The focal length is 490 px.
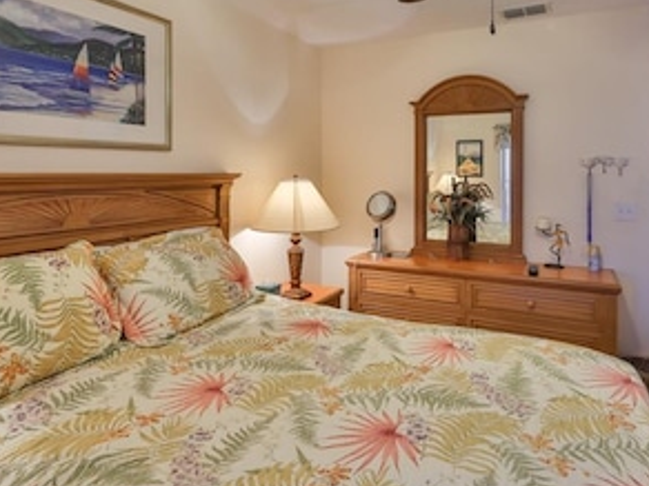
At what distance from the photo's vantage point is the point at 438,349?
173 centimetres

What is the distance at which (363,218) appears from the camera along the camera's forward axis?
3.65 metres

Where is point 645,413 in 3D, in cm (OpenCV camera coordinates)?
(89, 45, 133)

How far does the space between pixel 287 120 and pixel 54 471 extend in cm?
256

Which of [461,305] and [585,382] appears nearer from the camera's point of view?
[585,382]

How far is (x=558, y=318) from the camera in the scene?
104 inches

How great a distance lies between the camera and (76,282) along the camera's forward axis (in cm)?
174

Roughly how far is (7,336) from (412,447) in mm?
1128

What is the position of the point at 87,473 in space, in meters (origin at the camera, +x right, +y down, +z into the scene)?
(-0.46, 0.45, 1.15)

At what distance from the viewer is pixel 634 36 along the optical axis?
101 inches

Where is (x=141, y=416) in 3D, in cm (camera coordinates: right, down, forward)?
(-44, 41, 138)

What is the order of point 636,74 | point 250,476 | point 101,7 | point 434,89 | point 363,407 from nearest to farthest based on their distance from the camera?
1. point 250,476
2. point 363,407
3. point 101,7
4. point 636,74
5. point 434,89

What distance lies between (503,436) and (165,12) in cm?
235

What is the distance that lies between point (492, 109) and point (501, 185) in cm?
50

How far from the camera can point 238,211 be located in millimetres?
3035

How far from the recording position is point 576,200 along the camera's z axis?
2877 mm

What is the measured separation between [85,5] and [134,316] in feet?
4.30

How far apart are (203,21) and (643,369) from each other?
3.07 metres

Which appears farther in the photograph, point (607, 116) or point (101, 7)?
point (607, 116)

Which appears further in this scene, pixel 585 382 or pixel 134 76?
pixel 134 76

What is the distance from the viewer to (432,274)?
296cm

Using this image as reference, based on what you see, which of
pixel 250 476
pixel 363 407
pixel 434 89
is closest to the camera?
pixel 250 476

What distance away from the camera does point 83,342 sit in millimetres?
1680
